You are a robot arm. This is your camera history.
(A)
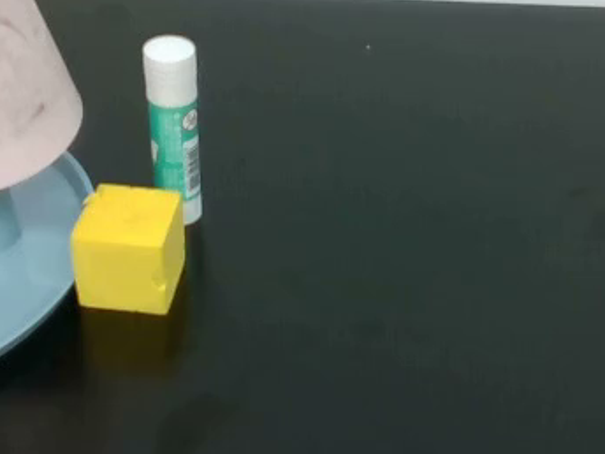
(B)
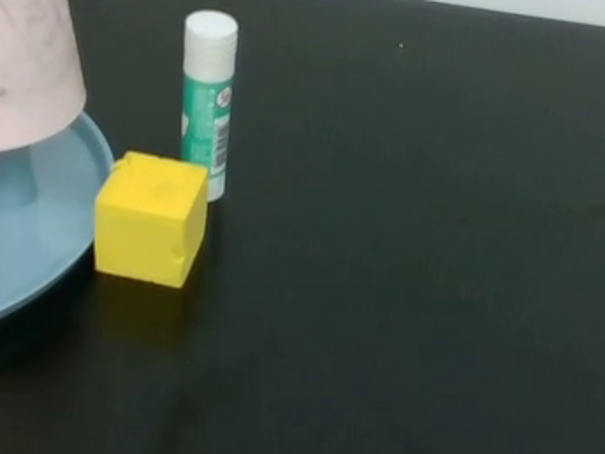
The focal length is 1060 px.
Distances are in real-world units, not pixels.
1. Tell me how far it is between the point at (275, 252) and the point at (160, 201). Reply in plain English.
About 0.056 m apart.
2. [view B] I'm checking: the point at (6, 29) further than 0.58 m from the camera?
No
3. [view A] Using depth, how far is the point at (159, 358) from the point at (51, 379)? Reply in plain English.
That's roughly 0.037 m.
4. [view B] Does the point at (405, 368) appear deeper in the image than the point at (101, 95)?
No
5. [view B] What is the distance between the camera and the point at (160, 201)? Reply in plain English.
I'd estimate 0.374 m.
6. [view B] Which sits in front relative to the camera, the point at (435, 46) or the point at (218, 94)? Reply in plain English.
Looks like the point at (218, 94).
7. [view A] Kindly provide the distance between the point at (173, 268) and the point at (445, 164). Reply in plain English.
Best guess: 0.140 m.
